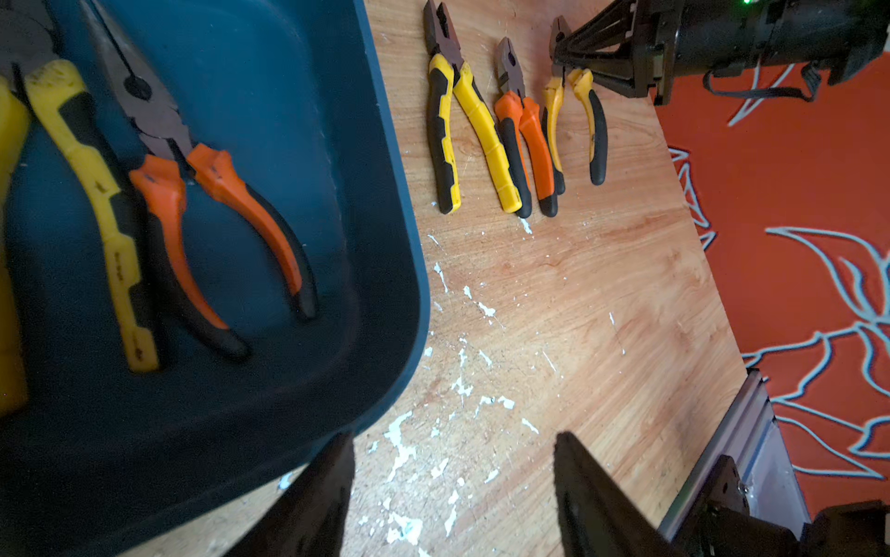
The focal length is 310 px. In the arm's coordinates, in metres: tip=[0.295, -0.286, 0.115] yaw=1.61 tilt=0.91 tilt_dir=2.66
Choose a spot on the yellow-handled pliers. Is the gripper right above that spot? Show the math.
Yellow-handled pliers: pixel (579, 76)
Going straight down, the gripper lands at: (353, 413)
Gap right in the picture ≈ 0.179 m
Gap up in the picture ≈ 0.276 m
Picture right, in the arm's axes = (cos(yaw), sin(yaw)) = (cos(1.61), sin(1.61)) = (-0.039, 0.999)
Picture up, in the arm's axes = (-sin(yaw), cos(yaw)) = (-0.999, -0.039)
Move = gap right · picture right + gap up · picture up = 0.179 · (-0.039, 0.999) + 0.276 · (-0.999, -0.039) = (-0.283, 0.168) m
Target = tip + move = (0.295, -0.286) + (-0.283, 0.168) = (0.012, -0.118) m
Length of the move = √((-0.283)² + 0.168²) = 0.329 m
Lined up (within 0.02 m)? 0.329 ≥ 0.02, so no
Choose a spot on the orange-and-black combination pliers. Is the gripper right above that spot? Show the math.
Orange-and-black combination pliers: pixel (517, 107)
Going straight down, the gripper lands at: (353, 413)
Gap right in the picture ≈ 0.119 m
Gap up in the picture ≈ 0.234 m
Picture right, in the arm's axes = (cos(yaw), sin(yaw)) = (cos(1.61), sin(1.61)) = (-0.039, 0.999)
Picture up, in the arm's axes = (-sin(yaw), cos(yaw)) = (-0.999, -0.039)
Move = gap right · picture right + gap up · picture up = 0.119 · (-0.039, 0.999) + 0.234 · (-0.999, -0.039) = (-0.238, 0.110) m
Target = tip + move = (0.295, -0.286) + (-0.238, 0.110) = (0.057, -0.176) m
Length of the move = √((-0.238)² + 0.110²) = 0.262 m
Lined up (within 0.02 m)? 0.262 ≥ 0.02, so no
